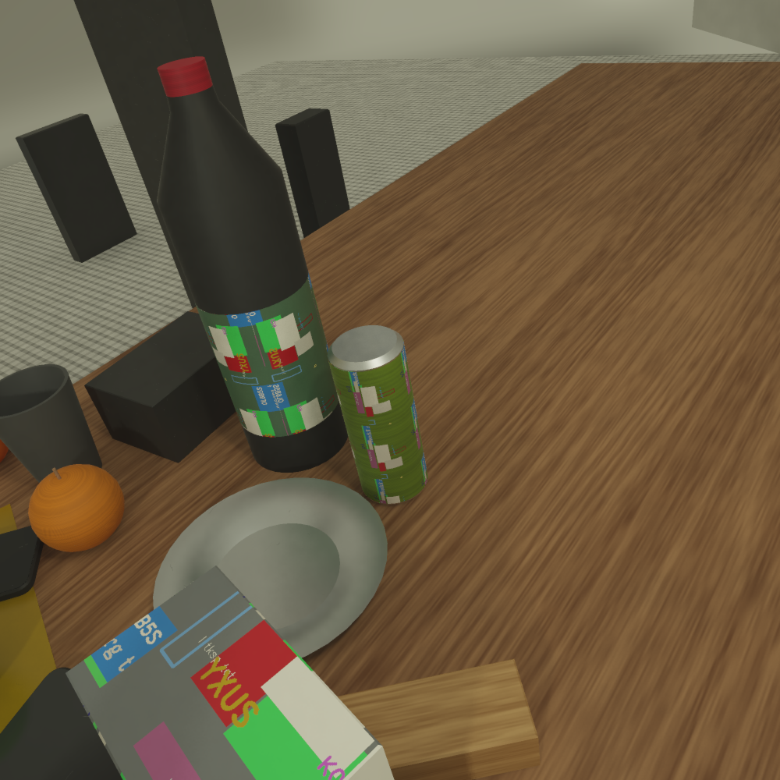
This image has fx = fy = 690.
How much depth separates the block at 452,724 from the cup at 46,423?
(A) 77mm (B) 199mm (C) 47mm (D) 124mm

(B)

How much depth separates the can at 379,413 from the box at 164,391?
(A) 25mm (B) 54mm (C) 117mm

(C)

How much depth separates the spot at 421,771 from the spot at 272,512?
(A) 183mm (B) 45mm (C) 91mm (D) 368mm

(A)

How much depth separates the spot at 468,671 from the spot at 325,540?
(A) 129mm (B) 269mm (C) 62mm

(A)

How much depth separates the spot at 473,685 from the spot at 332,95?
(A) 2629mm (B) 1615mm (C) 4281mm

(C)

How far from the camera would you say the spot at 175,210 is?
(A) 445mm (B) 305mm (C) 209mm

(A)

